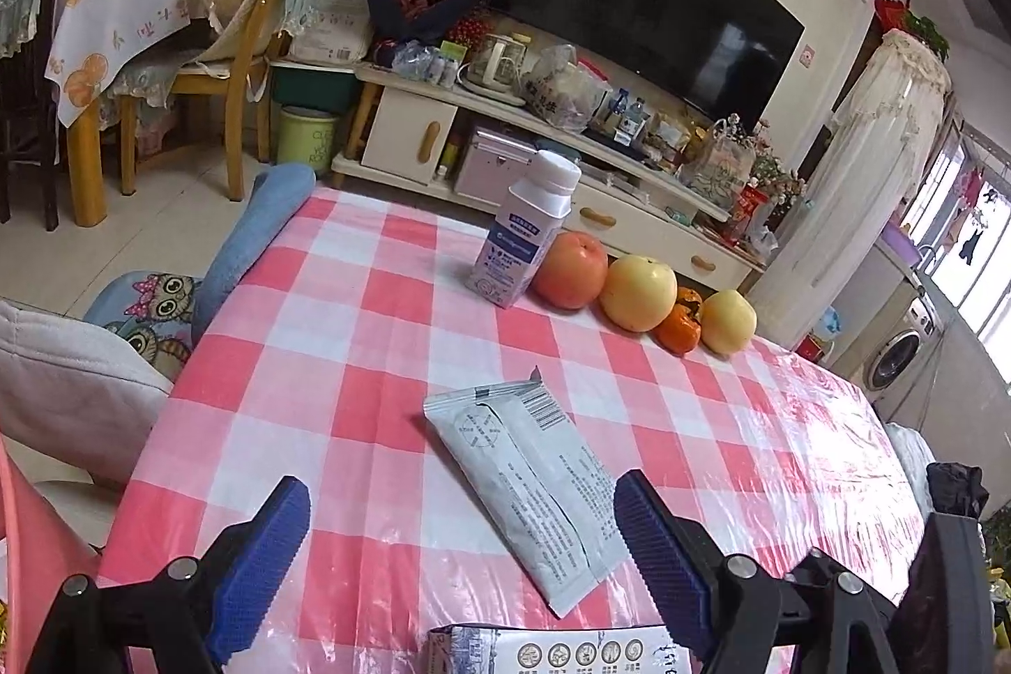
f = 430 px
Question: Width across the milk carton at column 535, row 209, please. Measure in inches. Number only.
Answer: 2.0

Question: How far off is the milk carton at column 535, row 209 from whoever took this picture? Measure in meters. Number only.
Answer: 0.310

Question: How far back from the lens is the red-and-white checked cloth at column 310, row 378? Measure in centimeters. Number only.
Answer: 25.3

